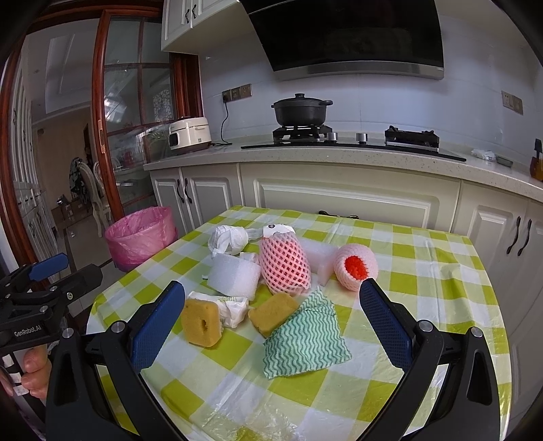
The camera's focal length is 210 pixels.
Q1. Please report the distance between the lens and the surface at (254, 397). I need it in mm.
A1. 185

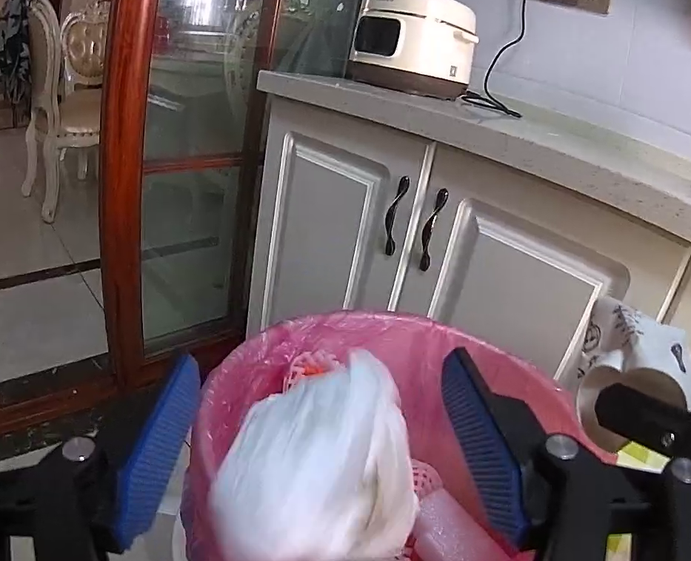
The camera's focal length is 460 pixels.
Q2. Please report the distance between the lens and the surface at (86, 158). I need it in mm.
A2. 2283

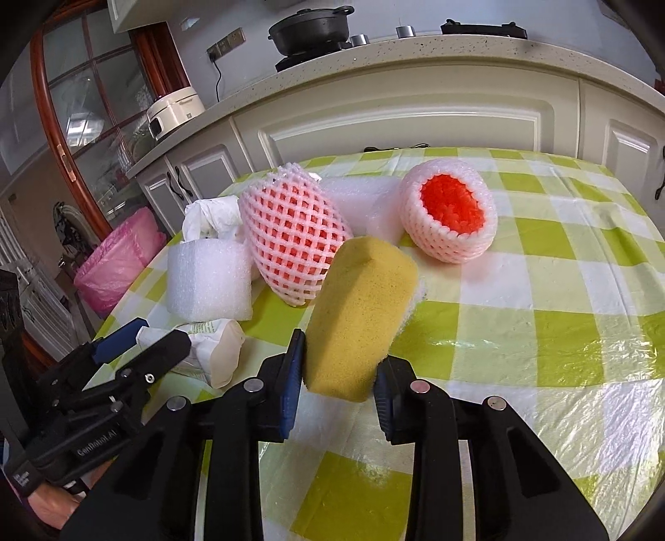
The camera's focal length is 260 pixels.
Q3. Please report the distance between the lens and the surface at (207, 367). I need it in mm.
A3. 146

